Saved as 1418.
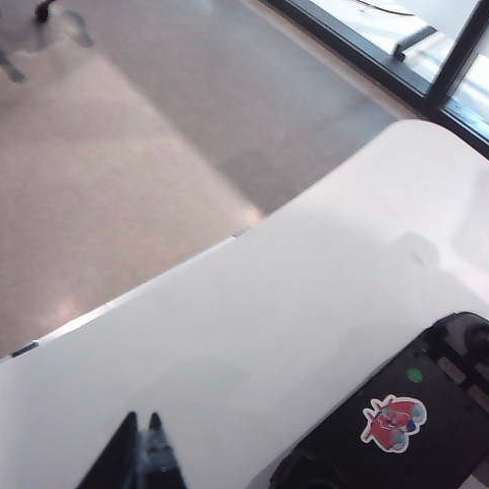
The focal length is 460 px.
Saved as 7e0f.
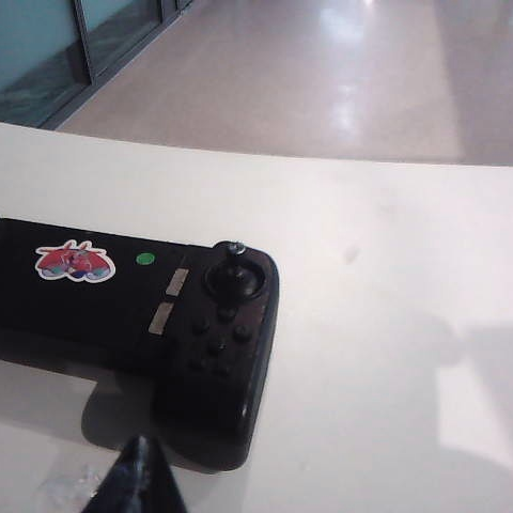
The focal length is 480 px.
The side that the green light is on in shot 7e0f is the left.
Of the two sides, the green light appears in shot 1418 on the right.
